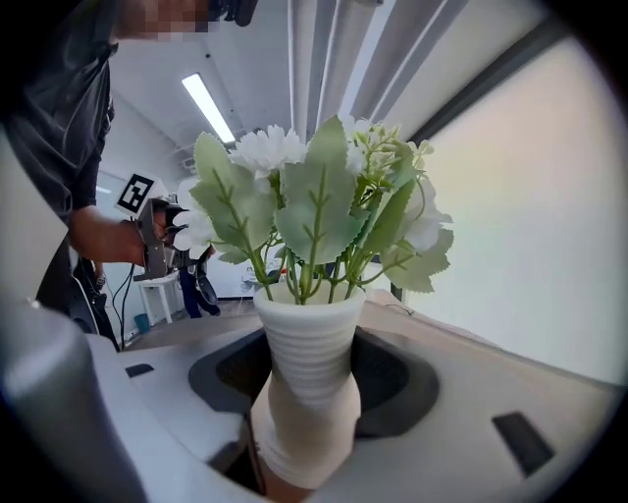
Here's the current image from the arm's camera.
Measured from the camera, the farther of the point at [237, 126] and the ribbed white vase at [306, 373] is the point at [237, 126].
The range from the camera to the point at [421, 299] is 0.93 meters.
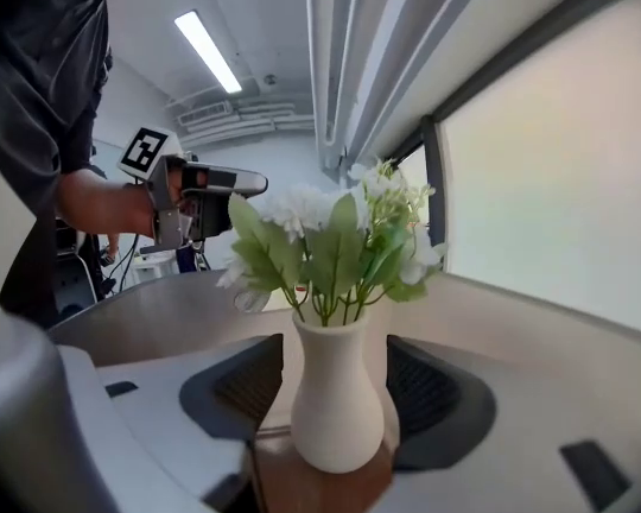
Measured from the camera, the farther of the point at [279, 111] and the point at [198, 208] is the point at [279, 111].
The range from the camera to the point at [336, 126] is 1.46 meters.
